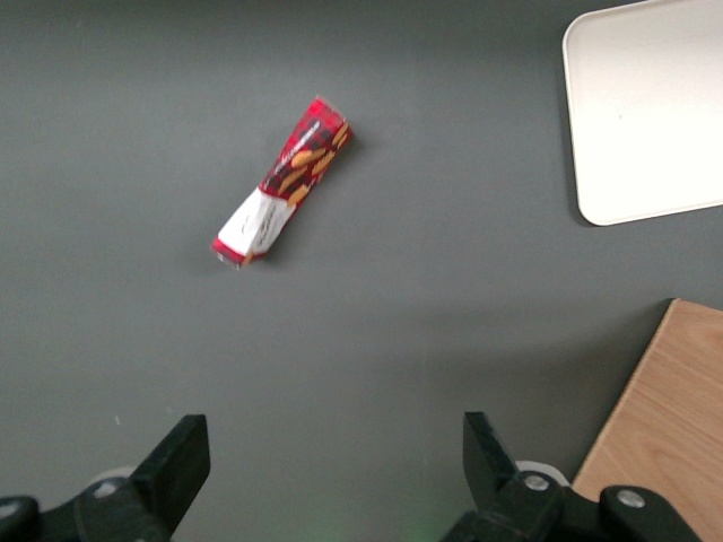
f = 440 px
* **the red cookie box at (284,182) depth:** 0.501 m
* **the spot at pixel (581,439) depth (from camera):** 0.643 m
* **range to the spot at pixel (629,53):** 0.551 m
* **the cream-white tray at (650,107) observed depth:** 0.562 m
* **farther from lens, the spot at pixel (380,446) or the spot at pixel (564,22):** the spot at pixel (380,446)
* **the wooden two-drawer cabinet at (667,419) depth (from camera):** 0.538 m
